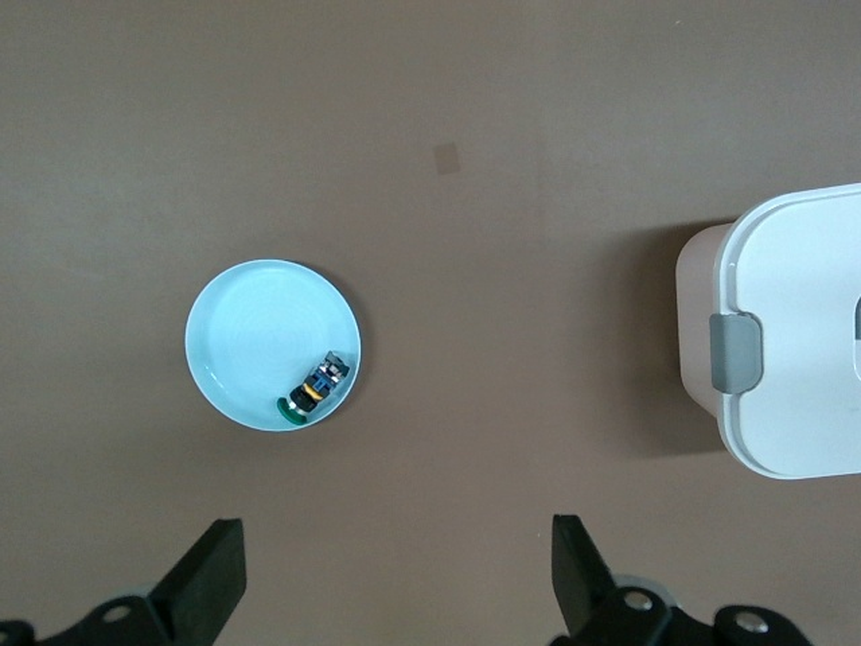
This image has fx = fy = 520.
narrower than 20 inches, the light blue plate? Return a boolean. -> True
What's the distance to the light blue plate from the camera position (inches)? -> 22.0
